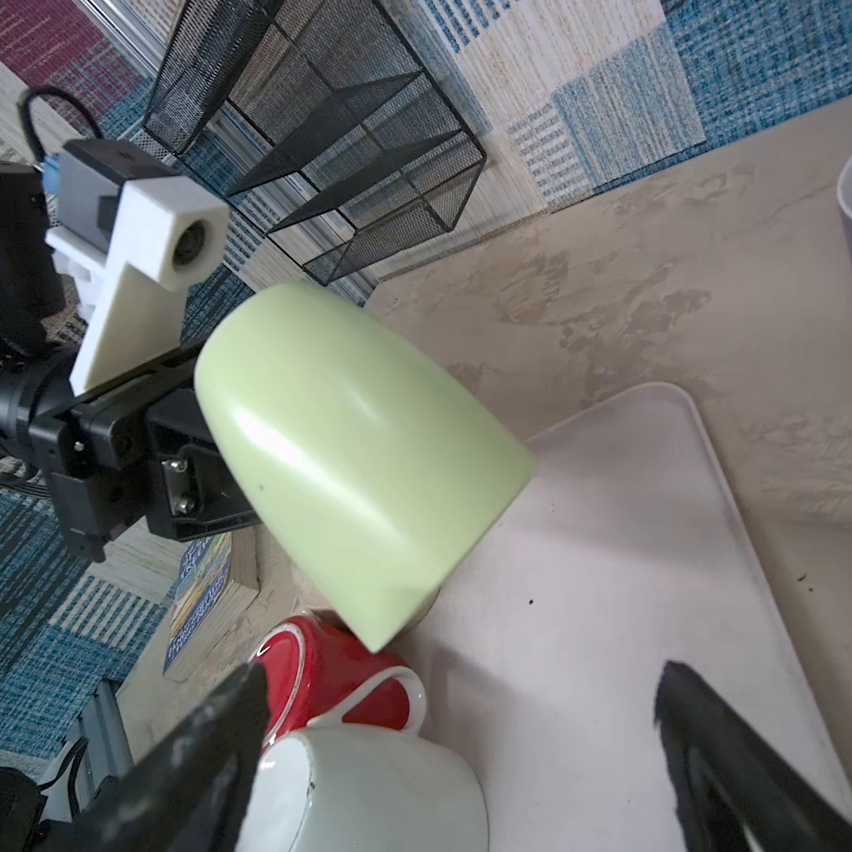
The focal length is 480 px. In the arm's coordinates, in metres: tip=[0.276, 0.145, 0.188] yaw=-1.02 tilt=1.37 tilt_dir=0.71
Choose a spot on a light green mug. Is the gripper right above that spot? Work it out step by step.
Light green mug: at (378, 468)
Spot straight below the gripper: (732, 842)
Offset right in the picture ≈ -0.014 m
Offset up in the picture ≈ 0.053 m
Picture right, in the arm's axes = (cos(yaw), sin(yaw)) = (cos(-1.02), sin(-1.02)) = (0.523, -0.852)
Picture up, in the arm's axes = (-sin(yaw), cos(yaw)) = (0.852, 0.523)
Move = offset right × picture right + offset up × picture up = -0.014 × (0.523, -0.852) + 0.053 × (0.852, 0.523) = (0.038, 0.040) m
Goal = tip + move = (0.276, 0.145) + (0.038, 0.040) = (0.314, 0.185) m
Distance to move = √(0.038² + 0.040²) = 0.055 m
Lined up (within 0.02 m)? 0.055 ≥ 0.02, so no
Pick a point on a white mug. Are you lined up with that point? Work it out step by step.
White mug: at (354, 788)
Spot straight below the gripper: (732, 842)
Offset right in the picture ≈ -0.122 m
Offset up in the picture ≈ 0.019 m
Picture right, in the arm's axes = (cos(yaw), sin(yaw)) = (cos(-1.02), sin(-1.02)) = (0.523, -0.852)
Picture up, in the arm's axes = (-sin(yaw), cos(yaw)) = (0.852, 0.523)
Move = offset right × picture right + offset up × picture up = -0.122 × (0.523, -0.852) + 0.019 × (0.852, 0.523) = (-0.048, 0.114) m
Goal = tip + move = (0.276, 0.145) + (-0.048, 0.114) = (0.228, 0.259) m
Distance to move = √((-0.048)² + 0.114²) = 0.124 m
Lined up (within 0.02 m)? 0.124 ≥ 0.02, so no
